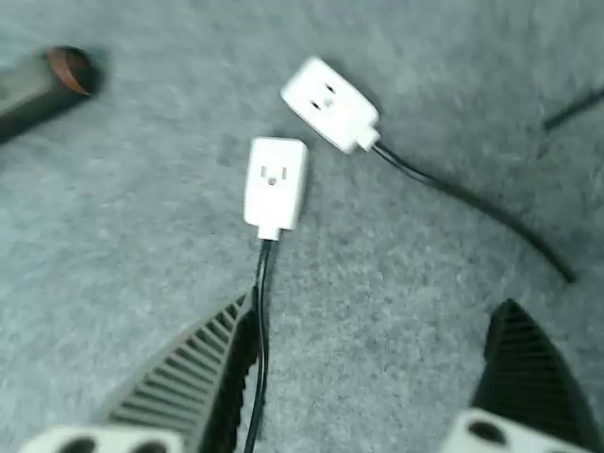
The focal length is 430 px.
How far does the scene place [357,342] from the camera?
0.782ft

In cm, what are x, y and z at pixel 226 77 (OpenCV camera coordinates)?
(-4.2, -8.6, 24.4)

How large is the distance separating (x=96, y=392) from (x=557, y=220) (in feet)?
0.935

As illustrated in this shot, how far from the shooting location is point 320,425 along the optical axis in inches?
9.62

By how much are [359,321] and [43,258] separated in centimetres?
19.9

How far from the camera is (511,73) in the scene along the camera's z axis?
0.218 metres

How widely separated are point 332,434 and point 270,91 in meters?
0.198

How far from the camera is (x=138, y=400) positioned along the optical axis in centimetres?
8.3

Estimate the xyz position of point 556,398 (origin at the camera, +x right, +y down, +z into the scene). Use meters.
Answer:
(0.050, 0.033, 0.083)

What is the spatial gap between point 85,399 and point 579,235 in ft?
0.991

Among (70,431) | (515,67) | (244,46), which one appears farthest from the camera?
(244,46)

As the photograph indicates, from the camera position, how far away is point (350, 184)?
23.4 centimetres

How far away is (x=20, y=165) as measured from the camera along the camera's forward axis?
0.880 feet

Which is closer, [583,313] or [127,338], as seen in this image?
[583,313]

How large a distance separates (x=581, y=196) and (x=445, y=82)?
89 millimetres

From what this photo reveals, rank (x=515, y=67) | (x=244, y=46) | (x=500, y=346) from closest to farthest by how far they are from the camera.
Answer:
1. (x=500, y=346)
2. (x=515, y=67)
3. (x=244, y=46)

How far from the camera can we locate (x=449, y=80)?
8.78 inches

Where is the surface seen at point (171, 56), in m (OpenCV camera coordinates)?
(-0.075, -0.100, 0.249)

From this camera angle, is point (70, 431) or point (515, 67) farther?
point (515, 67)

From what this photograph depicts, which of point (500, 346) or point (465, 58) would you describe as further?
point (465, 58)

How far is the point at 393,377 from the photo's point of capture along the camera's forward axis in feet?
0.775

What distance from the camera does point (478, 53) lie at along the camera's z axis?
22.0cm

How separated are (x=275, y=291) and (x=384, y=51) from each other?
5.70 inches
